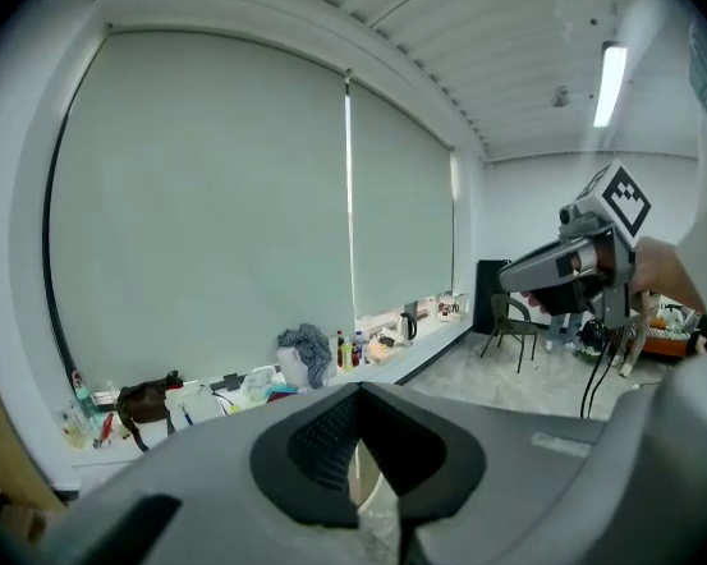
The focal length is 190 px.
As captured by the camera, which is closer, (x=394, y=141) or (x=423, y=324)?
(x=394, y=141)

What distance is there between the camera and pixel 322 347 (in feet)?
3.26

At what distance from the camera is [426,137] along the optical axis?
1.84 metres

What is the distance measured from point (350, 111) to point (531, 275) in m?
1.67

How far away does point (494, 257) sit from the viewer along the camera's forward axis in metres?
2.74

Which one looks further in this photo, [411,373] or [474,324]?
[474,324]

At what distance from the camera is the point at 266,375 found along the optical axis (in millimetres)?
927

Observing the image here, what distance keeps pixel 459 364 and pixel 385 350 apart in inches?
43.10

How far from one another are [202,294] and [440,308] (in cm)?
228.1

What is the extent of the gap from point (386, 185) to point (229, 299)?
55.28 inches

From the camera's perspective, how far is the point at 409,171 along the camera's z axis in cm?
167.7

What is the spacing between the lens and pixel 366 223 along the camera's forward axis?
1390 millimetres

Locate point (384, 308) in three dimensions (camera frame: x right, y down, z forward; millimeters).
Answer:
(257, 219, 1590)

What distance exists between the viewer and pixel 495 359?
1.78 metres

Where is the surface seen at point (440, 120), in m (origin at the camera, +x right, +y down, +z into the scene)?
(0.973, -1.833, 1.721)

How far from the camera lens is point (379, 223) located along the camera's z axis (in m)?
1.47

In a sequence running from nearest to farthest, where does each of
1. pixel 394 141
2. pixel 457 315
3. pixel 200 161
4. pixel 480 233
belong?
1. pixel 200 161
2. pixel 394 141
3. pixel 457 315
4. pixel 480 233

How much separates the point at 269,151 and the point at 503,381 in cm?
252.5

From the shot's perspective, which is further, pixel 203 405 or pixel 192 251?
pixel 192 251

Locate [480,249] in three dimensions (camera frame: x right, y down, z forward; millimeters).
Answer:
(1821, -485, 2494)

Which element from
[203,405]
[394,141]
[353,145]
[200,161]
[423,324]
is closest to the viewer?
[203,405]

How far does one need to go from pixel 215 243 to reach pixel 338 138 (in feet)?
3.41

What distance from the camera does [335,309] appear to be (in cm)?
127.1
